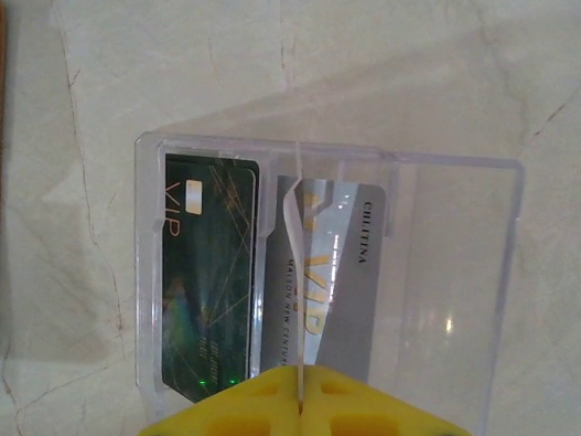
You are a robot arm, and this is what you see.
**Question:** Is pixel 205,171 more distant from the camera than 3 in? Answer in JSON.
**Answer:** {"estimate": true}

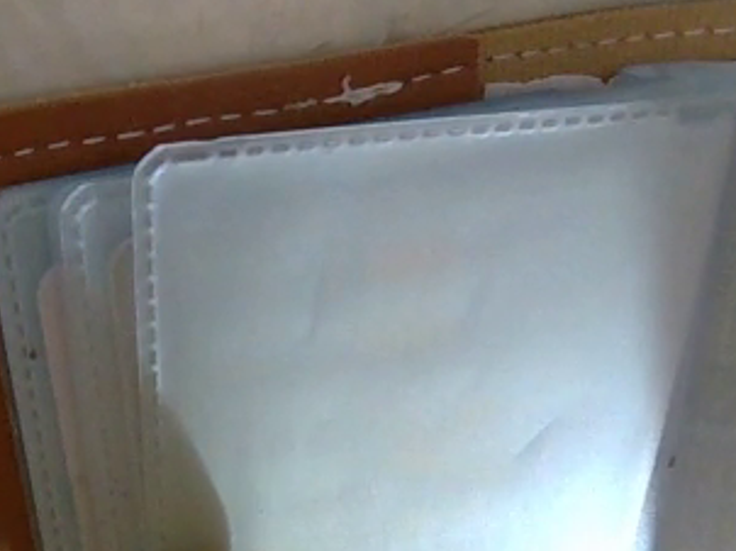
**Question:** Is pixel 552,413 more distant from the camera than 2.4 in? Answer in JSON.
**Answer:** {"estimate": true}

